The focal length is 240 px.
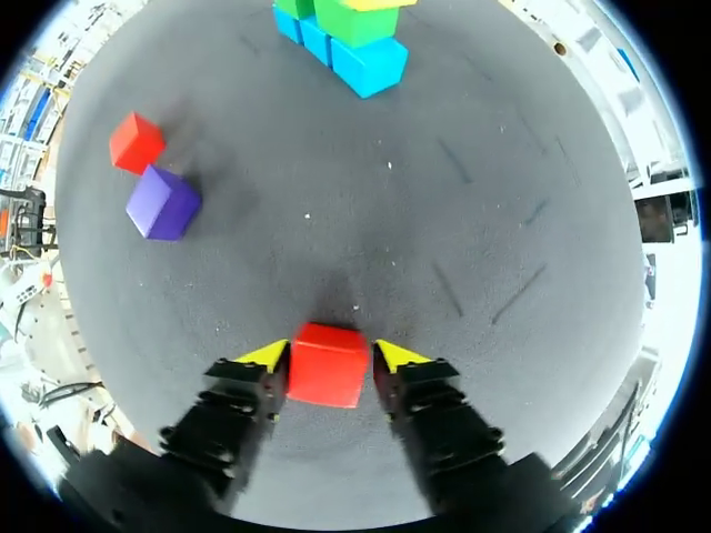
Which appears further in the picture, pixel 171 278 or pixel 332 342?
pixel 171 278

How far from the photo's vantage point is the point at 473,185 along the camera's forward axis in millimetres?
112

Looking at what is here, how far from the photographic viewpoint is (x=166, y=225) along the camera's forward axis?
0.329ft

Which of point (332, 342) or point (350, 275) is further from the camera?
point (350, 275)

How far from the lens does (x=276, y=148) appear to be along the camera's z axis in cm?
11.5

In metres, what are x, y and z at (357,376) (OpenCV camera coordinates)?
(0.007, 0.048, 0.087)

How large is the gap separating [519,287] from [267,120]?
180mm

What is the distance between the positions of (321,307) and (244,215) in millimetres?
63

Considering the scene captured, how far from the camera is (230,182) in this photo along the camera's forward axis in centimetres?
11.7

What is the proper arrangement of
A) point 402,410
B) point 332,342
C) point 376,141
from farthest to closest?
point 376,141 → point 332,342 → point 402,410

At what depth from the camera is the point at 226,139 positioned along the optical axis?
0.116 meters

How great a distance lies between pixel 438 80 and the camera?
11.0 cm

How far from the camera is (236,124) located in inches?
4.56

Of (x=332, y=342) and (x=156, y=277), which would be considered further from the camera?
(x=156, y=277)

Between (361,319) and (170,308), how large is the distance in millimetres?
121

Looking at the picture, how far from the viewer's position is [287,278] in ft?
0.384

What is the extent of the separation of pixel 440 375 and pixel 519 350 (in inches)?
3.93

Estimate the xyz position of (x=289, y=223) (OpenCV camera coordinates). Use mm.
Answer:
(-26, -18, 116)

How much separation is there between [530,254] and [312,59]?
188 millimetres

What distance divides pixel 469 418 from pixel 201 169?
0.174 m

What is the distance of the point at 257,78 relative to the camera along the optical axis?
11.4 centimetres

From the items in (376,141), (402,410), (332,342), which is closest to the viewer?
(402,410)

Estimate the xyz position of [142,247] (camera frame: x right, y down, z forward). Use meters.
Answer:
(-0.138, -0.008, 0.121)
